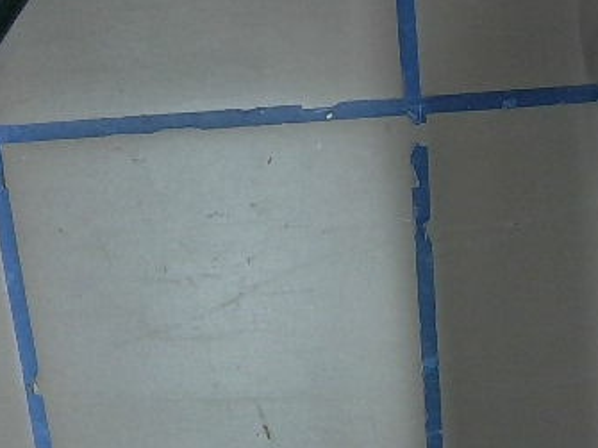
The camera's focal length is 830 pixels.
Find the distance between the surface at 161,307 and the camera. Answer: 50.0cm
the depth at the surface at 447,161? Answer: 46.3cm
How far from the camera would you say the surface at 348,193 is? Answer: 47.2cm
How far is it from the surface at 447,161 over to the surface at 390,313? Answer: 9.7cm
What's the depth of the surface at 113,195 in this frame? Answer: 48.4cm
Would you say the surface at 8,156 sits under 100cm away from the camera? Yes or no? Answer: yes
